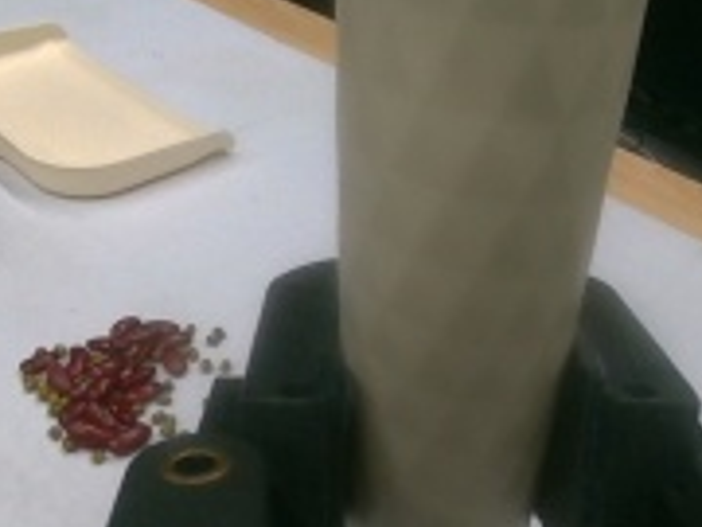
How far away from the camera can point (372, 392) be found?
85 millimetres

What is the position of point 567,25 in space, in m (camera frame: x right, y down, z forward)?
(0.016, -0.017, 0.063)

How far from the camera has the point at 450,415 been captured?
8.2 cm

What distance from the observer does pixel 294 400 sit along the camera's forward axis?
3.00 inches

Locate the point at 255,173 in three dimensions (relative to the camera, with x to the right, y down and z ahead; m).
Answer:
(-0.050, -0.047, 0.451)

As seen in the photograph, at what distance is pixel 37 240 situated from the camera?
384 mm

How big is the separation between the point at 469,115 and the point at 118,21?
573 millimetres

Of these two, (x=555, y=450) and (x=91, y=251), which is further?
(x=91, y=251)

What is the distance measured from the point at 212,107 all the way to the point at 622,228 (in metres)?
0.243

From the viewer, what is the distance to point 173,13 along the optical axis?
2.016ft

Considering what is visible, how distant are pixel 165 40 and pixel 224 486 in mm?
543

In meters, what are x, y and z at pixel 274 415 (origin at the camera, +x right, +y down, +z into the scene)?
(-0.007, 0.014, 0.076)

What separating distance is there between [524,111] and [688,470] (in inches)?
1.35

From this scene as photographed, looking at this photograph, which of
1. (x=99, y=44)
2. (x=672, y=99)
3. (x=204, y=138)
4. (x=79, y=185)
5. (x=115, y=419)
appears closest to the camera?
(x=115, y=419)

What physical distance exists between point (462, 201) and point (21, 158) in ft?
1.292

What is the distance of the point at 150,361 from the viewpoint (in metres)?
0.328

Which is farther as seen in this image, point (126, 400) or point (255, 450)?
point (126, 400)

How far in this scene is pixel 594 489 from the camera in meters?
0.078

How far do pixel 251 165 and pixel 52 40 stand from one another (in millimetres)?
184

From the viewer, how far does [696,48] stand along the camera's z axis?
1.857 m

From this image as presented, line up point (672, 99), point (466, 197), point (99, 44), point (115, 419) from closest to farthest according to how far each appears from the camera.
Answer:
point (466, 197)
point (115, 419)
point (99, 44)
point (672, 99)

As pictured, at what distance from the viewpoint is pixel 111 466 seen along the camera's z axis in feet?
0.938

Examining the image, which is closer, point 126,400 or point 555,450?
point 555,450
